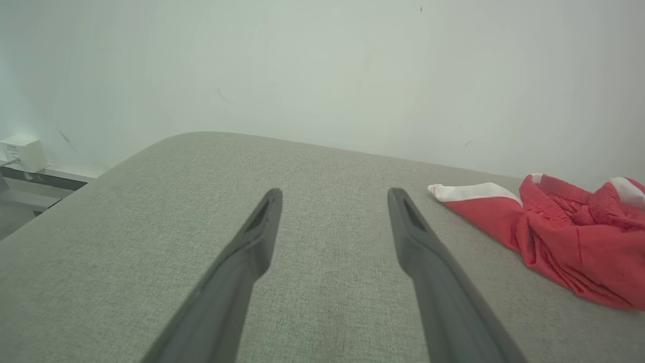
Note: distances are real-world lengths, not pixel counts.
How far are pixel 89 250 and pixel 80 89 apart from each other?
635mm

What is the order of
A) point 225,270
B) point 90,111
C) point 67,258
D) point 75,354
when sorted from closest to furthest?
point 225,270 < point 75,354 < point 67,258 < point 90,111

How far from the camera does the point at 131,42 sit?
0.580 m

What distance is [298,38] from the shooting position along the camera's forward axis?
1.798 ft

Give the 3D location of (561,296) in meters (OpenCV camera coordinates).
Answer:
(0.222, 0.107, 0.222)

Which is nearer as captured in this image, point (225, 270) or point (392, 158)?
point (225, 270)

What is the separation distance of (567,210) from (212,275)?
0.366 m

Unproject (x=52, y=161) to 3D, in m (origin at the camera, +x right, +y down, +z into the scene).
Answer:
(-0.785, -0.058, 0.749)

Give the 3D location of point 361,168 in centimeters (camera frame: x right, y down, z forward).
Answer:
(5.9, -1.9, 39.3)

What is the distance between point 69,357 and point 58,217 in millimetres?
175

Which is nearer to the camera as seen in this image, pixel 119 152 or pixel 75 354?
pixel 75 354

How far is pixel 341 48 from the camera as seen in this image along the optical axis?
21.54 inches

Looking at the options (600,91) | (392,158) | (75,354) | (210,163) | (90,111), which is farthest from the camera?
(90,111)

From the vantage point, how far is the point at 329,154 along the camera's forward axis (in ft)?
1.434

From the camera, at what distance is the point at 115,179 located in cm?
33.2

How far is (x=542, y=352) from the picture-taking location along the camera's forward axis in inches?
7.13

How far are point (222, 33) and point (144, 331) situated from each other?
1.874 feet

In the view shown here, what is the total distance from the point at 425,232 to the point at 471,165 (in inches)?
25.16

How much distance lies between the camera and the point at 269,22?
54.0 cm

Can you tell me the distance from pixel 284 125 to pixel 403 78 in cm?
28.7

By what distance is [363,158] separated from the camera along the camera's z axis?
1.406 feet

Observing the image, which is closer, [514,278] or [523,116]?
[514,278]

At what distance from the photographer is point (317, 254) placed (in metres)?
0.241
